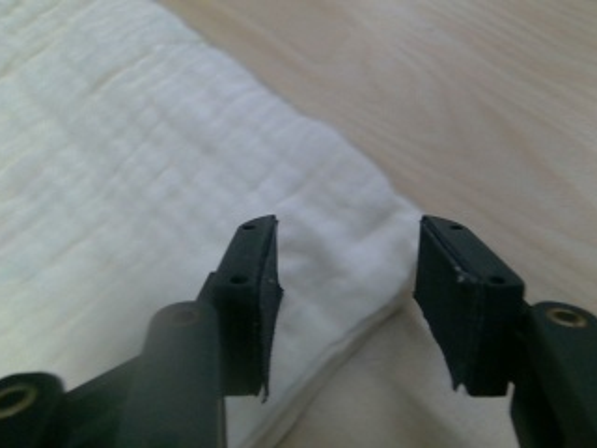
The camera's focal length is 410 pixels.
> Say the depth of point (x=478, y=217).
about 132 mm
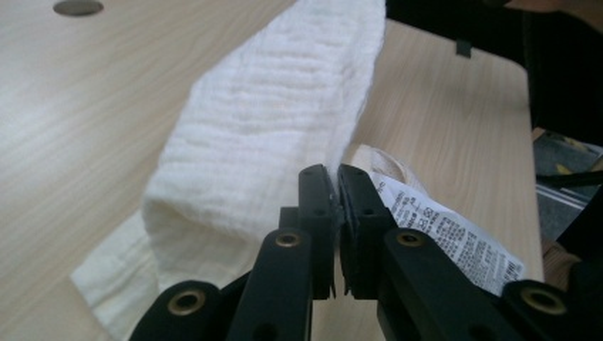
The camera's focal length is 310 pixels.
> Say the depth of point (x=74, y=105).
about 255 mm
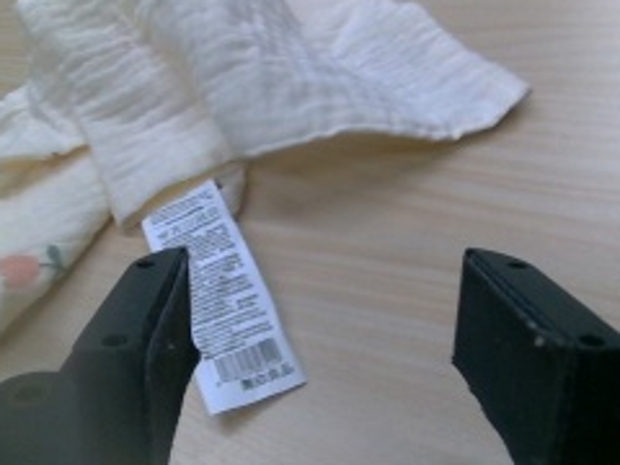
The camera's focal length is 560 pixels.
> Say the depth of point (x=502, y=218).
about 184 mm
